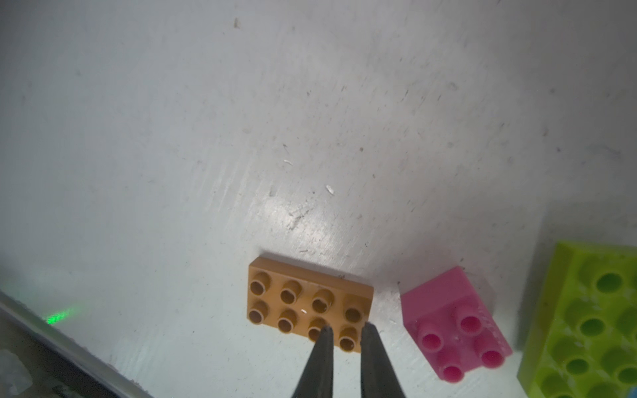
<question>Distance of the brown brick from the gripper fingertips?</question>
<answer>About 2 centimetres straight-line.</answer>
